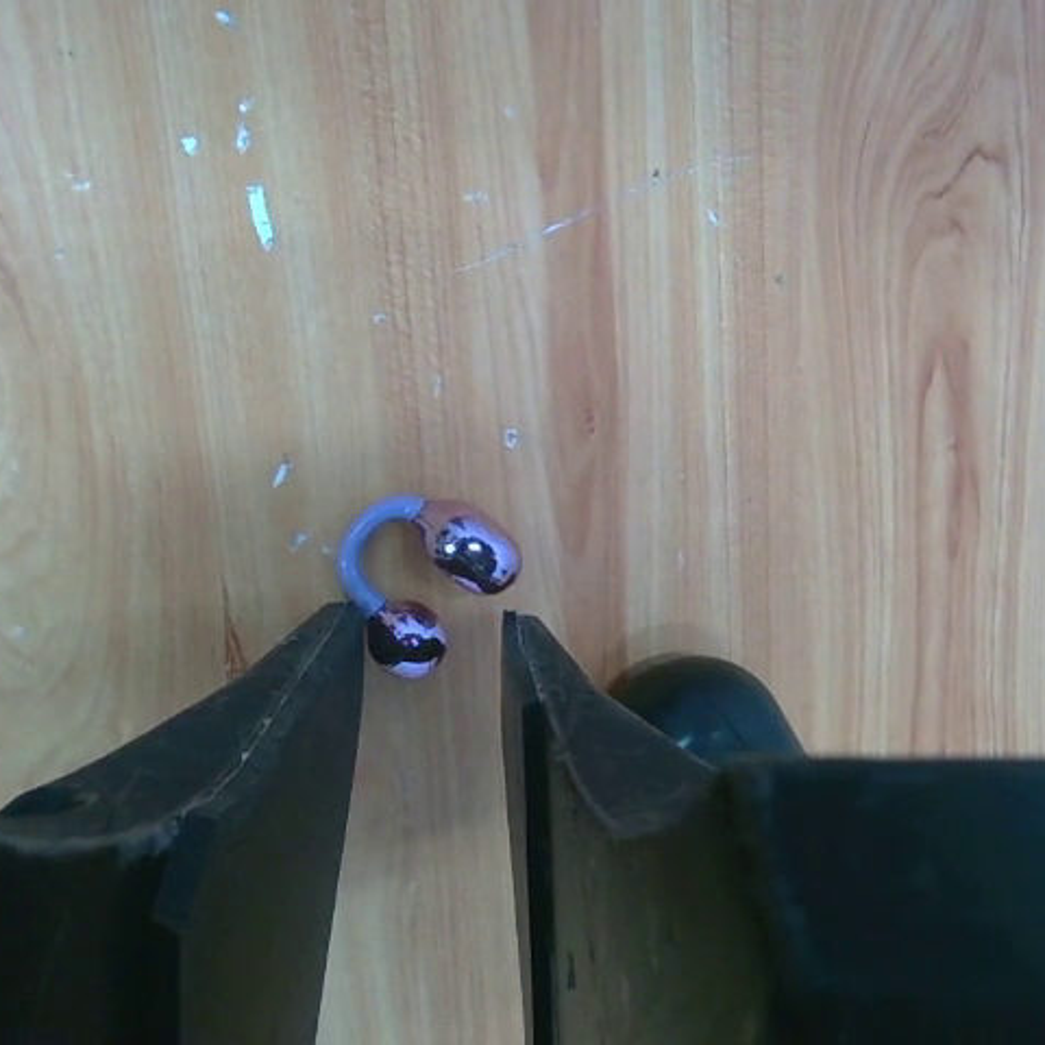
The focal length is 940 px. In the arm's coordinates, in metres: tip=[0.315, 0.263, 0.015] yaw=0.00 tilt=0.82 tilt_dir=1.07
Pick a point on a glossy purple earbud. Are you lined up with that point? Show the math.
Glossy purple earbud: pixel (475, 554)
Going straight down, the gripper lands at: (414, 622)
Error right in the picture ≈ 0.008 m
Error up in the picture ≈ 0.012 m
Picture right, in the arm's axes = (cos(yaw), sin(yaw)) = (cos(0.00), sin(0.00)) = (1.000, 0.000)
Picture up, in the arm's axes = (-sin(yaw), cos(yaw)) = (0.000, 1.000)
Move = error right × picture right + error up × picture up = 0.008 × (1.000, 0.000) + 0.012 × (0.000, 1.000) = (0.008, 0.012) m
New position = tip + move = (0.315, 0.263) + (0.008, 0.012) = (0.323, 0.275) m
Length of the move = √(0.008² + 0.012²) = 0.014 m
Lined up (within 0.02 m)? 0.014 < 0.02, so yes
